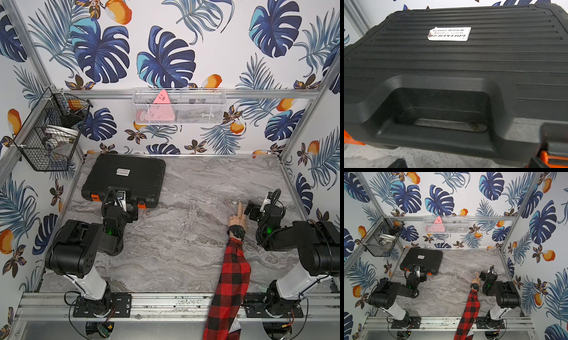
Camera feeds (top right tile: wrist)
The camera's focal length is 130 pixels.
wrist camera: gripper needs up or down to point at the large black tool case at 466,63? up
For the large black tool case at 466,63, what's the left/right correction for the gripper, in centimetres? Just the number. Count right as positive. -0.2
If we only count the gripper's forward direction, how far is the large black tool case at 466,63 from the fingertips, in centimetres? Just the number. 8.1
